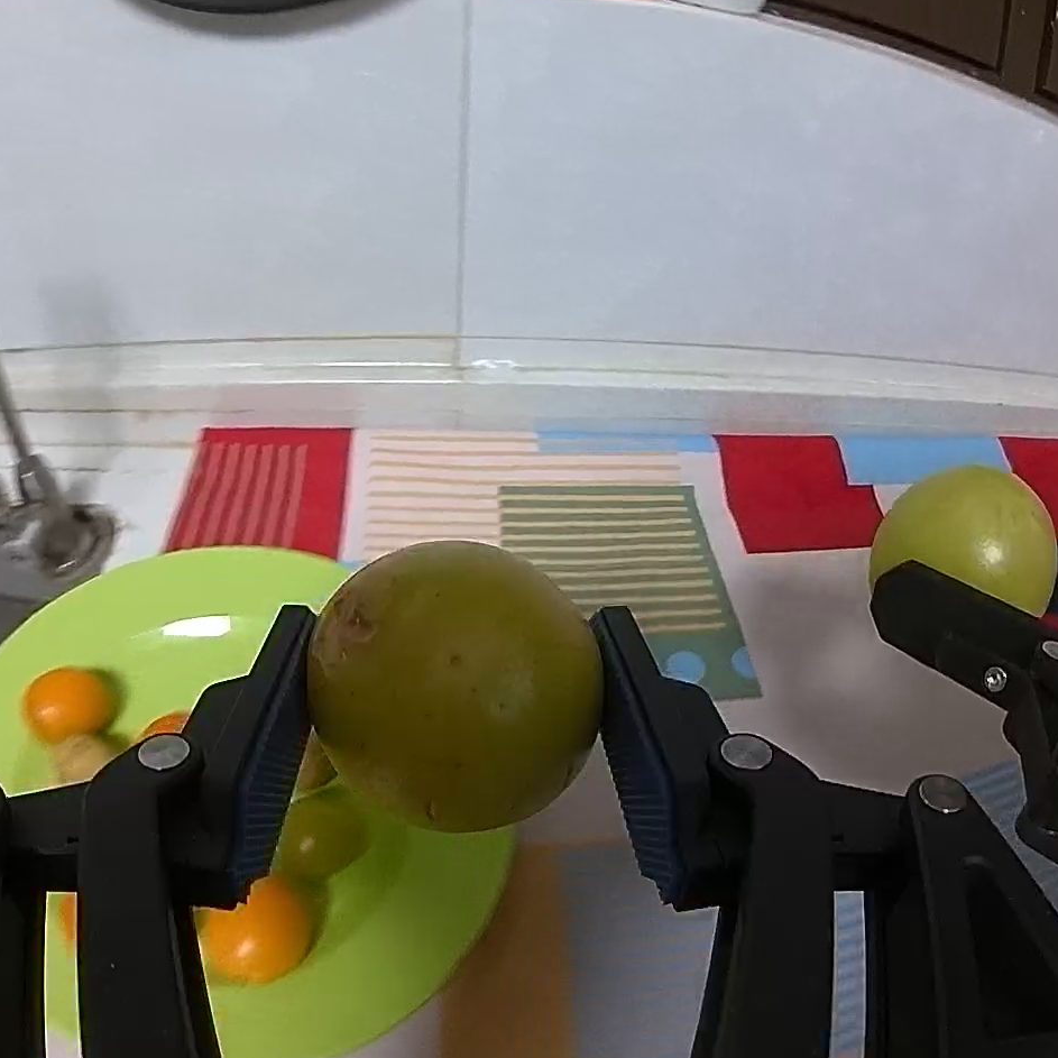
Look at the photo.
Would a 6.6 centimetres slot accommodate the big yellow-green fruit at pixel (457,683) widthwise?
Yes
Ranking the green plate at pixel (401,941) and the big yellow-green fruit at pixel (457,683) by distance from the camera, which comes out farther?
green plate
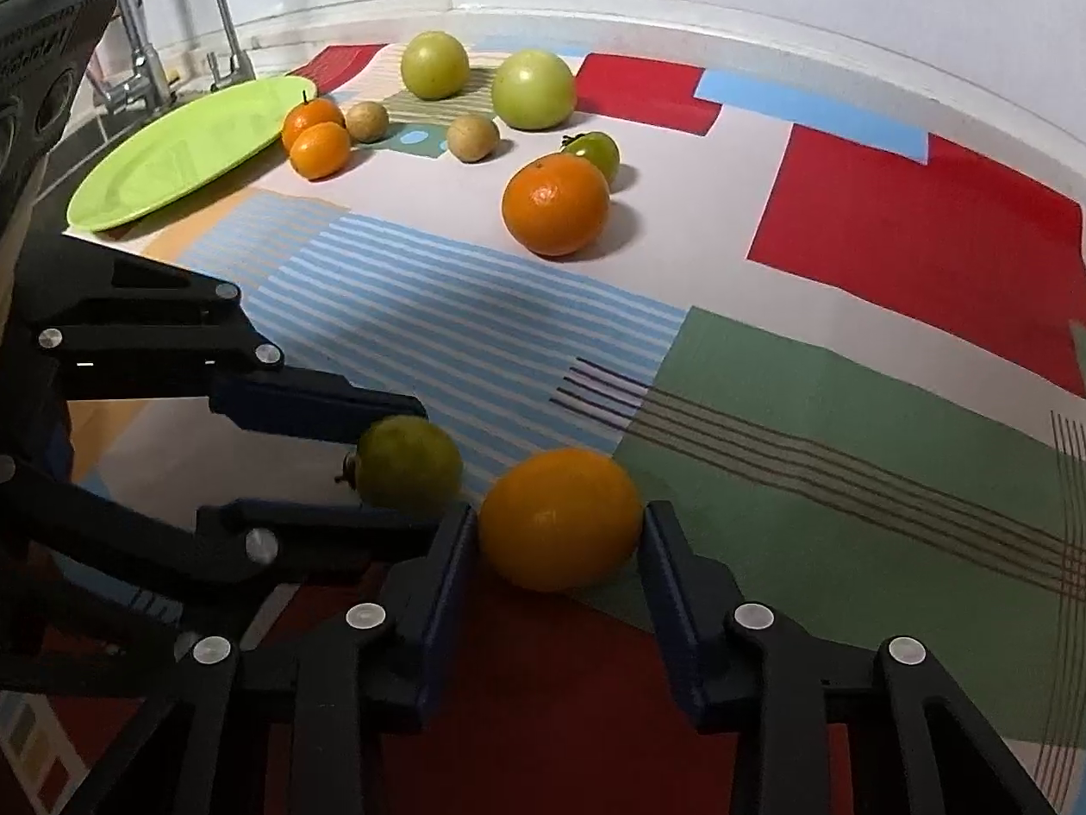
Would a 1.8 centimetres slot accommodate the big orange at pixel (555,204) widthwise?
No
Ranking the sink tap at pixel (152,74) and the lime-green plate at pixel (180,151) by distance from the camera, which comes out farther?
sink tap
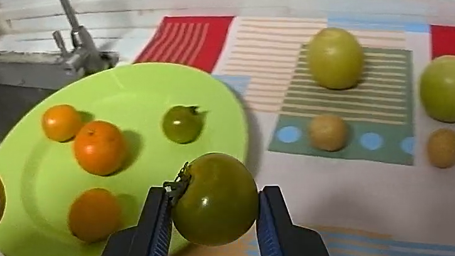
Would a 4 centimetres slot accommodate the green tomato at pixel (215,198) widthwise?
Yes
